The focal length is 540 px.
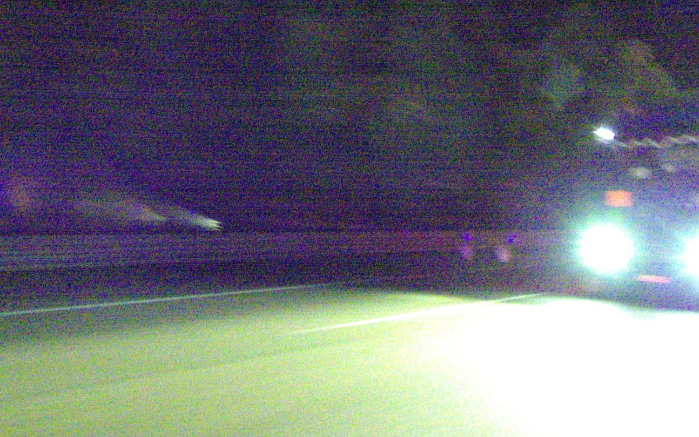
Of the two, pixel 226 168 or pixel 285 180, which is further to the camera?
pixel 285 180

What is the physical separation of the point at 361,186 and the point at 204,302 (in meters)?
14.9

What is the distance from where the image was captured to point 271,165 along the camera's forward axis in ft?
67.1

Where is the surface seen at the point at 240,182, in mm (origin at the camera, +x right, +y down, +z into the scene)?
(-3978, -1258, 19380)

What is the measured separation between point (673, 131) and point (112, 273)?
12.4 m

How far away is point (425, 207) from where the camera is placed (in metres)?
25.2

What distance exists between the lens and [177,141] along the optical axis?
17788 millimetres

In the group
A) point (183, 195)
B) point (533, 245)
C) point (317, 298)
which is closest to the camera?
point (317, 298)

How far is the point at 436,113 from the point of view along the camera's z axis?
25982 millimetres

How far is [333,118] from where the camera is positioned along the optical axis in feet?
70.1

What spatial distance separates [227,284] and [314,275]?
2.83 meters

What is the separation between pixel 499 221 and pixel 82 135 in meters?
20.8

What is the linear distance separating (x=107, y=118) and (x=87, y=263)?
525cm

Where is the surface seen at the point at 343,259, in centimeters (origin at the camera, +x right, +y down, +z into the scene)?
(-23, 132, 1800)

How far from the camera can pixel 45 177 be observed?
14.8m

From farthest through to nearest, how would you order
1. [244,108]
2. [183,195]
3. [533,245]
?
1. [533,245]
2. [244,108]
3. [183,195]

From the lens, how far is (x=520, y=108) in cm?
3350

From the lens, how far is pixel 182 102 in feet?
56.5

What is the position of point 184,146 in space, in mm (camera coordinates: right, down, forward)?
(-5565, -2343, 17827)

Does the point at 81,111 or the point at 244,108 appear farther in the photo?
the point at 244,108

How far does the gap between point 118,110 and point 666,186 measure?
14.4m

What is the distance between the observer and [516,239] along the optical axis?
80.2 feet

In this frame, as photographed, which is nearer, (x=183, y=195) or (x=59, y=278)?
(x=59, y=278)
